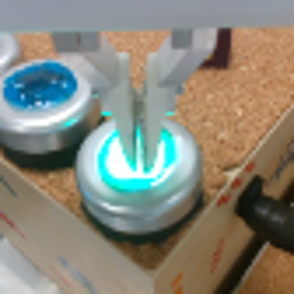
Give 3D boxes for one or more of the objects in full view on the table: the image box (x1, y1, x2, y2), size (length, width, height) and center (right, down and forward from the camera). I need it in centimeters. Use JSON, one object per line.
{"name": "silver button light", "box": [77, 119, 203, 234], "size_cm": [6.3, 5.7, 3.9], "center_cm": [-0.3, 1.9, 19.8]}

